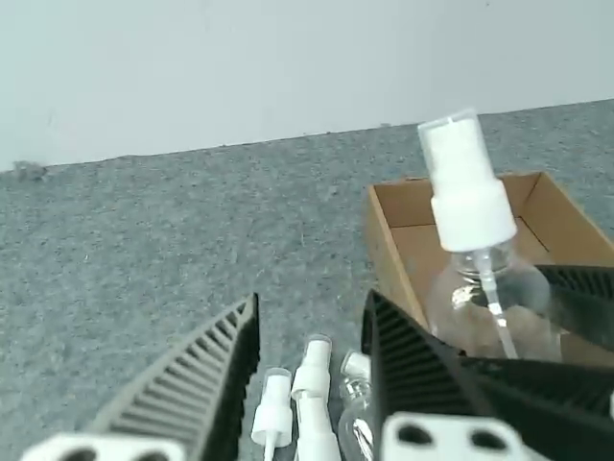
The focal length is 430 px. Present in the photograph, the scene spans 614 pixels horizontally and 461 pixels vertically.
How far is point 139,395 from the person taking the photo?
0.084 meters

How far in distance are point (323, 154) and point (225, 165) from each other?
3.72 inches

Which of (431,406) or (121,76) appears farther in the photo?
(121,76)

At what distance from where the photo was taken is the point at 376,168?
0.402m

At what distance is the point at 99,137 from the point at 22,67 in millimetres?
88

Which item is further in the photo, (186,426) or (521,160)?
(521,160)

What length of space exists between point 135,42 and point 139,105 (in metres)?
0.059

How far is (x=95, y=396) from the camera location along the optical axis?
26.3 centimetres

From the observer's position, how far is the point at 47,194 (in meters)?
0.397

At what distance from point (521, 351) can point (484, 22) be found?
37.8cm

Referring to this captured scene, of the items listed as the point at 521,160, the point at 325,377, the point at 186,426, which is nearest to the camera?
the point at 186,426

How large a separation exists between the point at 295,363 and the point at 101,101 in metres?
0.324

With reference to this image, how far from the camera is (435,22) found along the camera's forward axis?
41.2 centimetres

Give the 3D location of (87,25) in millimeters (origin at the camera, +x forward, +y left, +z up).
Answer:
(380, 191, 184)

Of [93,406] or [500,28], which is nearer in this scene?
[93,406]

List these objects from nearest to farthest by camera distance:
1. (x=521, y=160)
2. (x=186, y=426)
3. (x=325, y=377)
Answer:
(x=186, y=426) → (x=325, y=377) → (x=521, y=160)

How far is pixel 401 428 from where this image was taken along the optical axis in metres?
0.073

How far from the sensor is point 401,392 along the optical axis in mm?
86

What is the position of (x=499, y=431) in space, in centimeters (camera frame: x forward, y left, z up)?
(7.2, -3.2, -3.3)

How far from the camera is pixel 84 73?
0.407 metres

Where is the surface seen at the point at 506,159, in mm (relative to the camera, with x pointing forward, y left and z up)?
(406, -187, 70)

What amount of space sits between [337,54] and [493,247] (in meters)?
0.338

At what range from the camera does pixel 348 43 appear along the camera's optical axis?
1.373 feet
